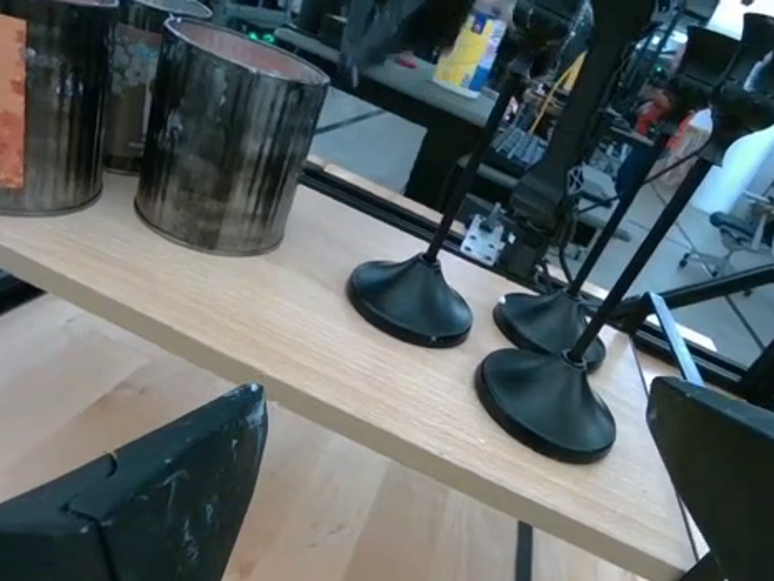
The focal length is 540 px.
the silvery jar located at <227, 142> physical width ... 2.7in.
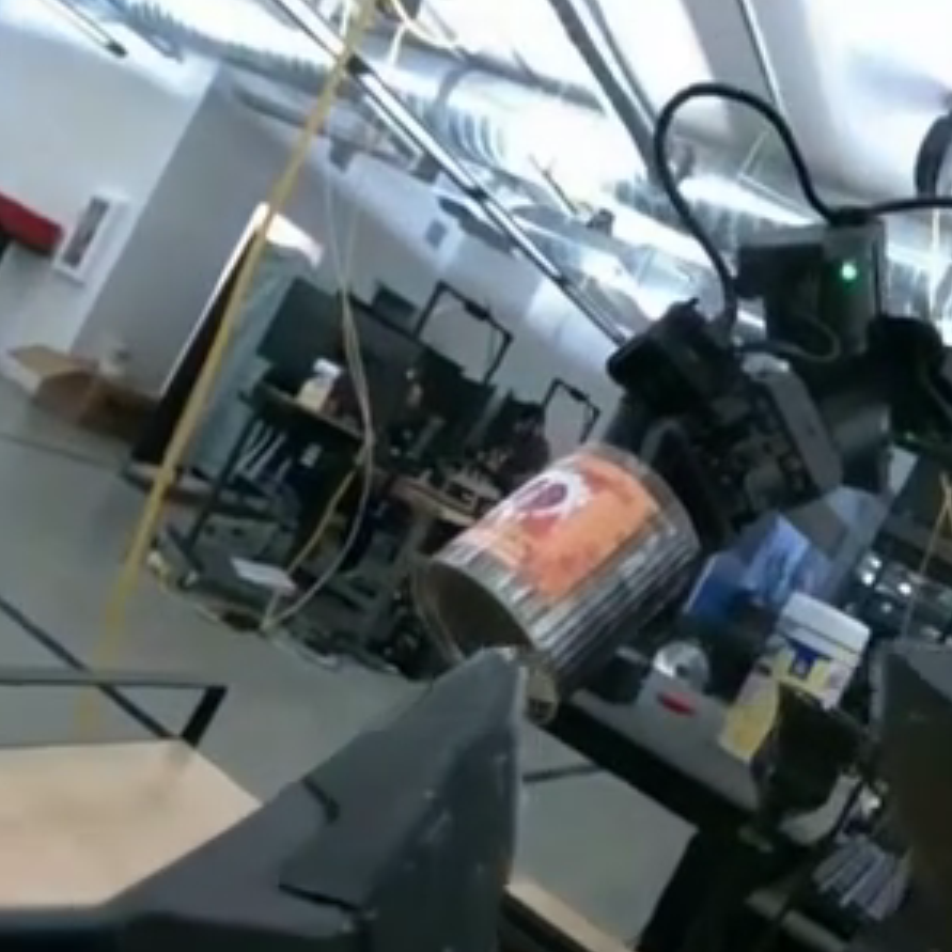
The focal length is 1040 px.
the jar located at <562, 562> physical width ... 2.8in.
